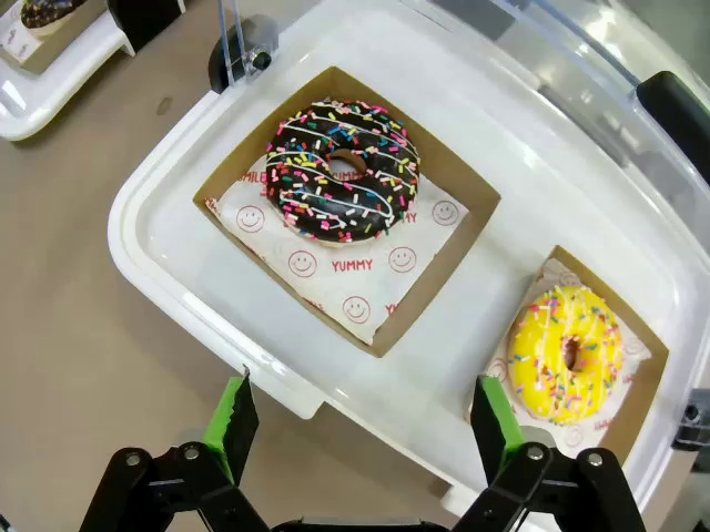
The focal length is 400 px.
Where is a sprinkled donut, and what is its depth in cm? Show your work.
Pixel: (331, 210)
Opposite edges: (266, 166), (418, 177)
Span in pixels = √((418 - 266)² + (177 - 166)²) = 152 px
Real span ≈ 8.9 cm
Distance from the camera = focal length × real span / span in pixels = 400 × 8.9 / 152 = 23.4 cm
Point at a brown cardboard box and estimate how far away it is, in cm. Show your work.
Pixel: (442, 165)
Opposite edges: (257, 127), (443, 284)
Span in pixels = √((443 - 257)² + (284 - 127)²) = 243 px
Real span ≈ 14.8 cm
Distance from the camera = focal length × real span / span in pixels = 400 × 14.8 / 243 = 24.4 cm
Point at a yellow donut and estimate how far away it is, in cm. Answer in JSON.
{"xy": [566, 355], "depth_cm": 24.4}
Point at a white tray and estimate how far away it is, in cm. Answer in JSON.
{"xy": [568, 196], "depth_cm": 28.5}
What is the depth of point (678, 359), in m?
0.273
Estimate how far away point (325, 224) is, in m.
0.219
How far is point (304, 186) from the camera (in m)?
0.217
